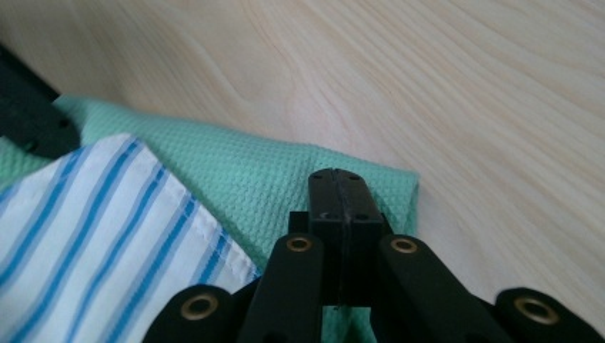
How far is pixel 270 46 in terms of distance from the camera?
155 mm

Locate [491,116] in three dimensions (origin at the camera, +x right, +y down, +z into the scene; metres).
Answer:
(0.084, -0.024, 0.137)

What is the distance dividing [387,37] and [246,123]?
0.08 m

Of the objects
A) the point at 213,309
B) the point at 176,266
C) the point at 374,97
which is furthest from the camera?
the point at 374,97

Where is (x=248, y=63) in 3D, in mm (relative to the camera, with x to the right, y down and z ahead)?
(-26, -53, 152)

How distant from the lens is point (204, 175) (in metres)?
0.12

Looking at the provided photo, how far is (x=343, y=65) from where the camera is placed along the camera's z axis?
0.15 m

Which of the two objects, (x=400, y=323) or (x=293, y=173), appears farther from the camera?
(x=293, y=173)

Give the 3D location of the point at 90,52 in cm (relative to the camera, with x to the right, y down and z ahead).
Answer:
(-10.9, -6.1, 15.9)

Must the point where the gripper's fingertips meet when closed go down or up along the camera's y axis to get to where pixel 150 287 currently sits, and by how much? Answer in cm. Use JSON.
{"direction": "down", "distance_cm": 2.6}

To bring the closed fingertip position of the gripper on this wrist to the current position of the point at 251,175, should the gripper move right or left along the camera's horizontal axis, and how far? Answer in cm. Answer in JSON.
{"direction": "left", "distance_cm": 2.8}

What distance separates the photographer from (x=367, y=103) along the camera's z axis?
5.55 inches

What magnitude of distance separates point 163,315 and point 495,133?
141mm

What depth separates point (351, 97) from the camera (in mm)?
142

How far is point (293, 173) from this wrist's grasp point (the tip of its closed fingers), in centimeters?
1.9

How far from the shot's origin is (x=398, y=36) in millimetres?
156

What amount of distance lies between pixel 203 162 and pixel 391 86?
91 millimetres

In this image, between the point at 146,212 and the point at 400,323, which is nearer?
the point at 400,323

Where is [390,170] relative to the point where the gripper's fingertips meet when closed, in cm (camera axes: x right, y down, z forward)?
(2.6, -0.7, 0.9)

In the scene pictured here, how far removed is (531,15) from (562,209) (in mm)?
105

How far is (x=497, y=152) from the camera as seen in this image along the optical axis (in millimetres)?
130

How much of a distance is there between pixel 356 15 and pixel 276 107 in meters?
0.07

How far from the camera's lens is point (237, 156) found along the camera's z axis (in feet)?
0.40

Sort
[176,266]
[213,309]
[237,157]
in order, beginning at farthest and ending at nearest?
[237,157] > [176,266] > [213,309]

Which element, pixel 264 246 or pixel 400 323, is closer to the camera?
pixel 400 323

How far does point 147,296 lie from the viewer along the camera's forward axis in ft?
0.28
